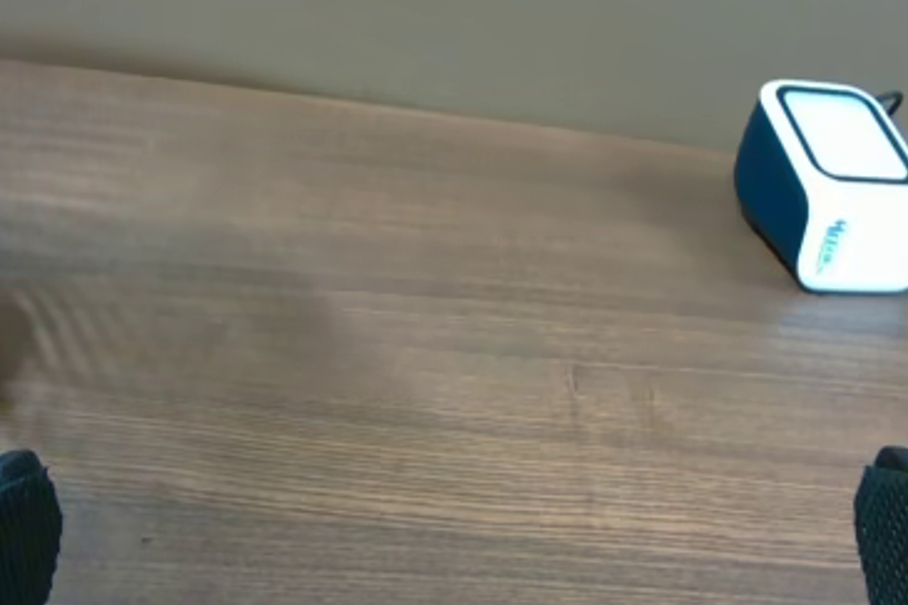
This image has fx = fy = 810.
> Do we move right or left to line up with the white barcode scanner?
Right.
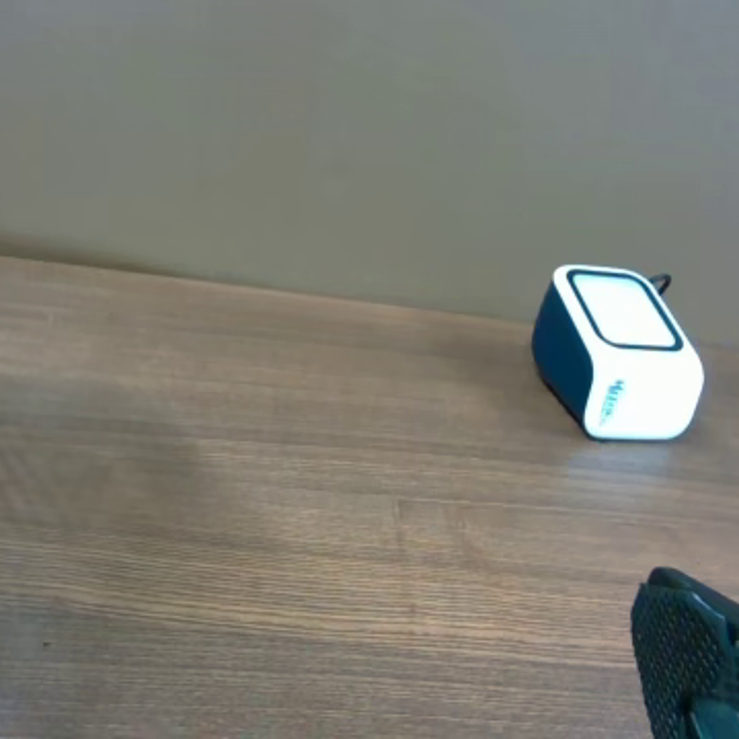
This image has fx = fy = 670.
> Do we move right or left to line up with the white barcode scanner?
Right.
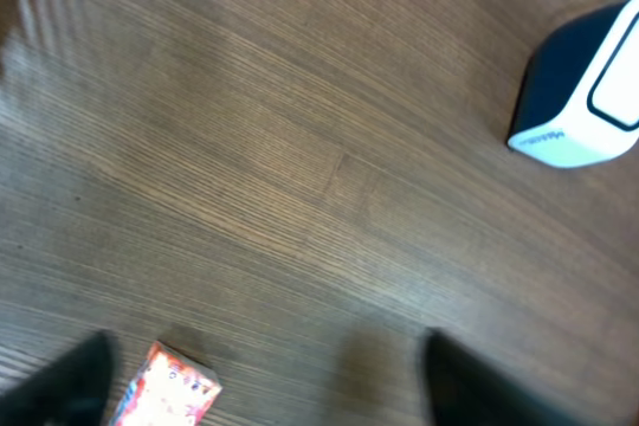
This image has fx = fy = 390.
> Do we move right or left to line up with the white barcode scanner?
Right.
